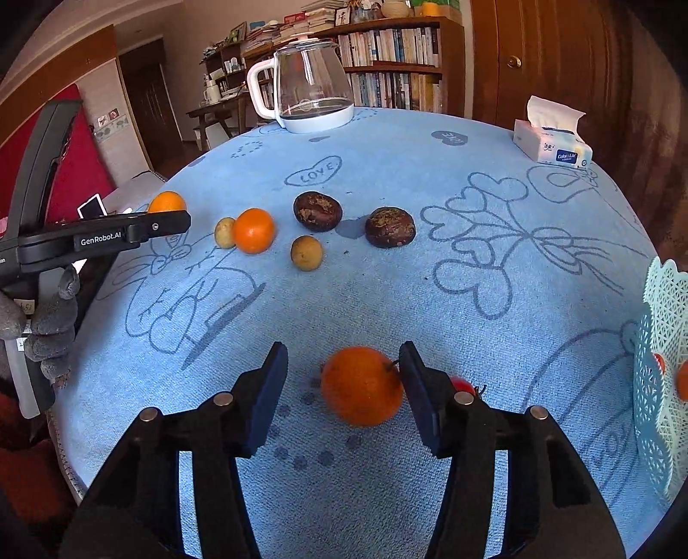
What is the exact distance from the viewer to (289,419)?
122mm

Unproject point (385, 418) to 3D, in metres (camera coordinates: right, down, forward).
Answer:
(0.020, 0.061, 0.105)

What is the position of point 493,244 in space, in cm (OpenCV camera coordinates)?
(12.5, -3.1, 19.0)

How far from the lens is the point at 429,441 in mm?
70

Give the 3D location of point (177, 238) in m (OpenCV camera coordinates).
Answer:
(-0.186, -0.049, 0.257)

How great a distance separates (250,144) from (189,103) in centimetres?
416.5

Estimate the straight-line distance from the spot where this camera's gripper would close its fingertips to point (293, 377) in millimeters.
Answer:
34

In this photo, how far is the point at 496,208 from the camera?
220 mm

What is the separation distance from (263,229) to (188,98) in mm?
4479

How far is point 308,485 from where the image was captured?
97mm

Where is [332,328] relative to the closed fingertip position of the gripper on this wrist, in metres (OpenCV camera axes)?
(-0.006, -0.008, 0.032)

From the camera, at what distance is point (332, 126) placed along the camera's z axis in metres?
0.431

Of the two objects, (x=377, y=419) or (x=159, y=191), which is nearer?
(x=377, y=419)

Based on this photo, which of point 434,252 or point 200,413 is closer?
point 200,413

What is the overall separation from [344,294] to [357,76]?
1.498 metres

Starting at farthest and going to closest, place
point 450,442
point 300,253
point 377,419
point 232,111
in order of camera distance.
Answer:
point 232,111, point 300,253, point 377,419, point 450,442

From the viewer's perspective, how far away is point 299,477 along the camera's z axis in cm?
10.0

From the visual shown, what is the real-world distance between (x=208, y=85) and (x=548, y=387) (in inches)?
111.94

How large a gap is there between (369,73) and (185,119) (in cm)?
385.5

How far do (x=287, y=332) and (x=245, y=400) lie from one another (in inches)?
3.50

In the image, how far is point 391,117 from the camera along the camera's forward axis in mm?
440

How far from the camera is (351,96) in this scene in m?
0.424

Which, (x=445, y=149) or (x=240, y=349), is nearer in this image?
(x=240, y=349)

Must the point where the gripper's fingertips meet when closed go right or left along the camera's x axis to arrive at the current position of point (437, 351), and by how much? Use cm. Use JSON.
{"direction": "right", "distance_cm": 5.4}

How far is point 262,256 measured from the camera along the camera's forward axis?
0.708ft

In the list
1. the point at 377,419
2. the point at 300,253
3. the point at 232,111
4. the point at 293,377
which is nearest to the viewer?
the point at 377,419

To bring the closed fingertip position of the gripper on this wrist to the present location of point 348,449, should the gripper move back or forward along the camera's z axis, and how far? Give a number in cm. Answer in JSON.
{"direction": "back", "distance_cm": 2.0}
